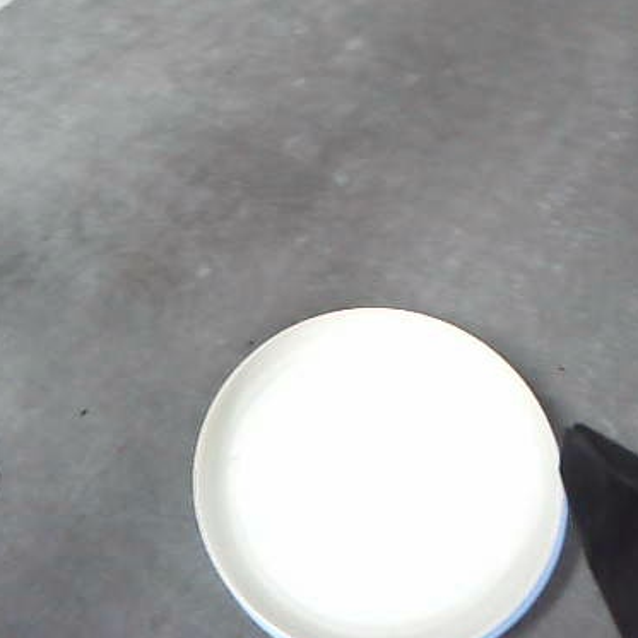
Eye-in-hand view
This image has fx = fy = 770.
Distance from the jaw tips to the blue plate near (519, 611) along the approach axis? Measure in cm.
Around 19.0 centimeters.

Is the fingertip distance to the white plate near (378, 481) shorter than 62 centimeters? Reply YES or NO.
YES.

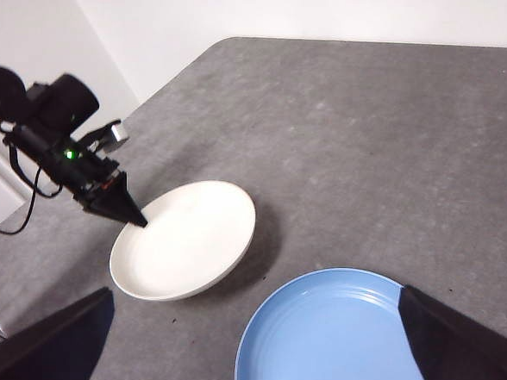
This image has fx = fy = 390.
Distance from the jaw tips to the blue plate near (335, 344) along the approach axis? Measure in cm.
Around 20.8 centimeters.

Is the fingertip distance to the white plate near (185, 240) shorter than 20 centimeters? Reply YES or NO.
NO.

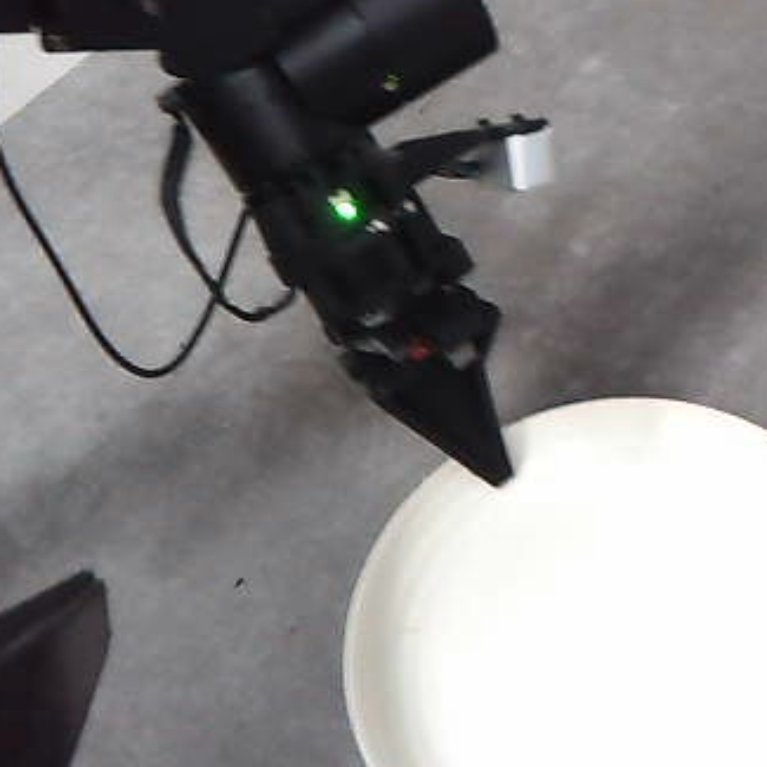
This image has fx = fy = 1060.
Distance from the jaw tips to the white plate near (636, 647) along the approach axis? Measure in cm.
Around 25.3 centimeters.

